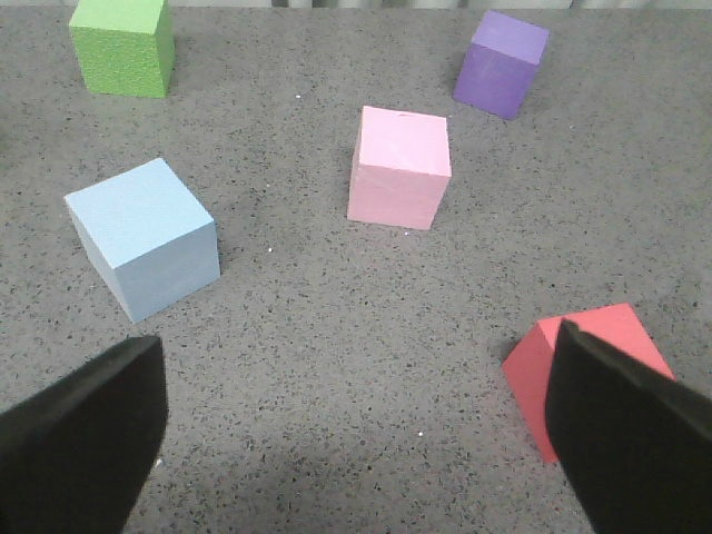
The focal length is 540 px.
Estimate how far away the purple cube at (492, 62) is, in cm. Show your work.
Real size ≈ 5.9 cm
Opposite edges: (467, 53), (533, 77)
Apparent size = √((533 − 467)² + (77 − 53)²) = 70 px
Depth = focal length × real size ÷ apparent size = 540 × 5.9 ÷ 70 = 45.5 cm
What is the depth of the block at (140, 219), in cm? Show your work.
Real size ≈ 8.1 cm
Opposite edges: (118, 176), (181, 297)
Apparent size = √((181 − 118)² + (297 − 176)²) = 136 px
Depth = focal length × real size ÷ apparent size = 540 × 8.1 ÷ 136 = 32.2 cm
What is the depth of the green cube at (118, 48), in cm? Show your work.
Real size ≈ 7.7 cm
Opposite edges: (76, 48), (174, 48)
Apparent size = 174 − 76 = 98 px
Depth = focal length × real size ÷ apparent size = 540 × 7.7 ÷ 98 = 42.4 cm
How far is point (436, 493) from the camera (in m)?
0.298
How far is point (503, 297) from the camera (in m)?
0.382
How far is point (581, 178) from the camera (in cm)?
46.8
